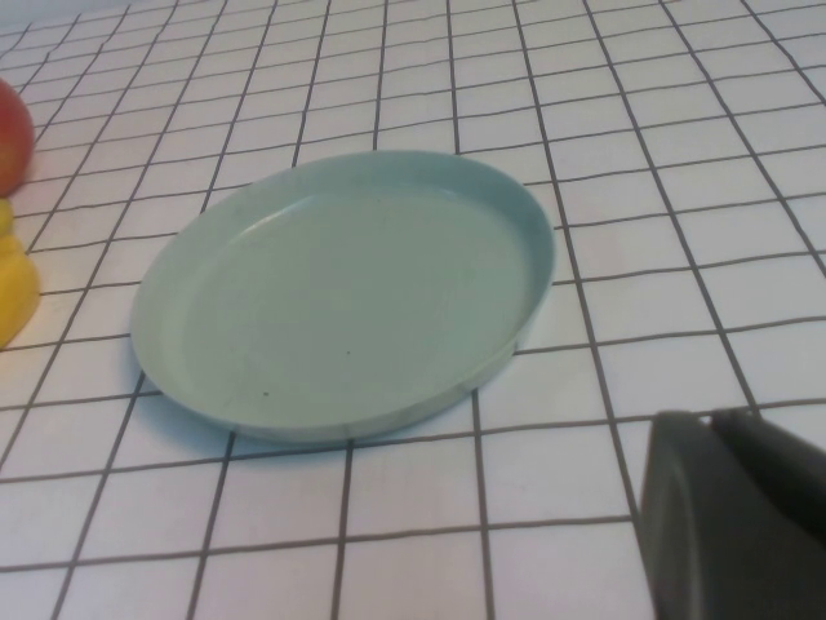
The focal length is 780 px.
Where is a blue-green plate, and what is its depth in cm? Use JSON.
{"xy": [342, 291], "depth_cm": 38.5}
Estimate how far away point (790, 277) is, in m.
0.351
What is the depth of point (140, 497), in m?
0.313
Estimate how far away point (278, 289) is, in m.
0.393
